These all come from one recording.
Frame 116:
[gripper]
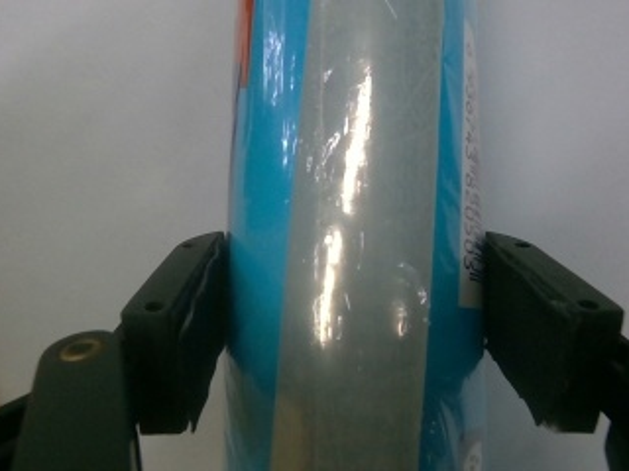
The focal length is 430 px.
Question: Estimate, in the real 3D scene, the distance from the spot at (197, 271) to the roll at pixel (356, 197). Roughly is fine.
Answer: around 3 centimetres

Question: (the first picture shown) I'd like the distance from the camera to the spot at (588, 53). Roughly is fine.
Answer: around 13 centimetres

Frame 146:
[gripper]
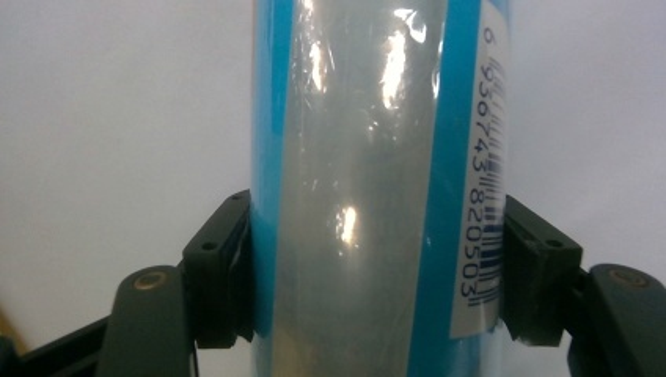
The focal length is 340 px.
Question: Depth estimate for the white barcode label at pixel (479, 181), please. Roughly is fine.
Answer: around 7 centimetres

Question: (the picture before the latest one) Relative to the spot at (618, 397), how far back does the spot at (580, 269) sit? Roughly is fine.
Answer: around 6 centimetres

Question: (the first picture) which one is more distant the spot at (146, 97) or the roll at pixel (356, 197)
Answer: the spot at (146, 97)

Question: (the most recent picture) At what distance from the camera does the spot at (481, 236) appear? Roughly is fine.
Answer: around 7 centimetres

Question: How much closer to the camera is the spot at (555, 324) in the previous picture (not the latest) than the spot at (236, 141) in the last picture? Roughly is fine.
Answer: 6 centimetres

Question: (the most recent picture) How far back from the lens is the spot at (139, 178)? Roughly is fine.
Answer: around 13 centimetres

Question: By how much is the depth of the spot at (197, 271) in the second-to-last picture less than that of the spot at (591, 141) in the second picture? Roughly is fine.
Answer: 4 centimetres

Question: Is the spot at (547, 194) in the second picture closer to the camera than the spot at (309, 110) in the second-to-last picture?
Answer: nope

